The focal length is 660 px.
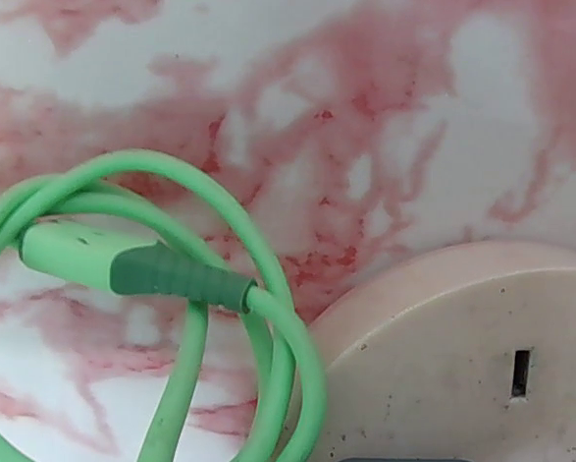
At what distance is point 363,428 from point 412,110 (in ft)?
0.186

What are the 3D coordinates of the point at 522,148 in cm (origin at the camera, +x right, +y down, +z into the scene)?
(4.3, -1.6, 11.8)

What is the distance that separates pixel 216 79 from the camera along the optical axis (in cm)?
11.8

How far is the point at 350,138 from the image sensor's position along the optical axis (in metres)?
0.119

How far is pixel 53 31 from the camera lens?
11.8 cm

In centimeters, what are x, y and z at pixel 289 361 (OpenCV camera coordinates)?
(0.0, 1.8, 9.3)

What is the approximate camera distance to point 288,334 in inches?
3.65

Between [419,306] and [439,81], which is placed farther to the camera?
[439,81]

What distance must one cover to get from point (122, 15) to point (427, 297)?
0.247ft

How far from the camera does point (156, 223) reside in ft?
0.365

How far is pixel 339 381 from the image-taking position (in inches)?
3.78

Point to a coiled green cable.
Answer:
(79, 252)

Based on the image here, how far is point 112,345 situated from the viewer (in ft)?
0.421

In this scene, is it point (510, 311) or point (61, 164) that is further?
point (61, 164)

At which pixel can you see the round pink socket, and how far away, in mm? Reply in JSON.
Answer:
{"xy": [481, 326], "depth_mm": 94}

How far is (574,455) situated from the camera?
0.313ft

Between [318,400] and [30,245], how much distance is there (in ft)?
0.175

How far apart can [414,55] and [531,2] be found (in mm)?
25

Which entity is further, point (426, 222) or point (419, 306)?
point (426, 222)
